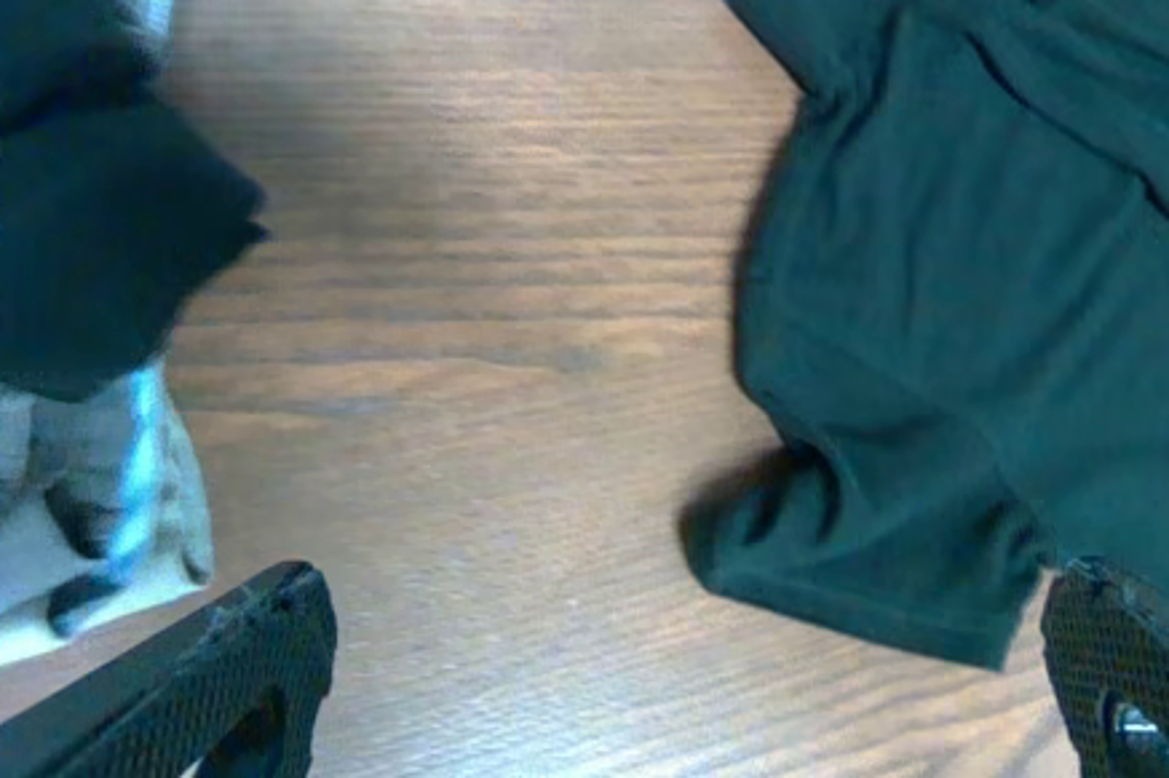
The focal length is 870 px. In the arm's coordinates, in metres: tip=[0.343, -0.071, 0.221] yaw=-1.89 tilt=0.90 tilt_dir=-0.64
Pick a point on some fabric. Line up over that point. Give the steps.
Fabric: at (54, 212)
Going straight down, the gripper lands at: (438, 633)
Gap right in the picture ≈ -0.114 m
Gap up in the picture ≈ 0.095 m
Picture right, in the arm's axes = (cos(yaw), sin(yaw)) = (cos(-1.89), sin(-1.89)) = (-0.314, -0.949)
Picture up, in the arm's axes = (-sin(yaw), cos(yaw)) = (0.949, -0.314)
Move = gap right · picture right + gap up · picture up = -0.114 · (-0.314, -0.949) + 0.095 · (0.949, -0.314) = (0.126, 0.078) m
New position = tip + move = (0.343, -0.071) + (0.126, 0.078) = (0.469, 0.007) m
Distance to move = √(0.126² + 0.078²) = 0.148 m
Lined up before the move (within 0.02 m)? 0.148 ≥ 0.02, so no
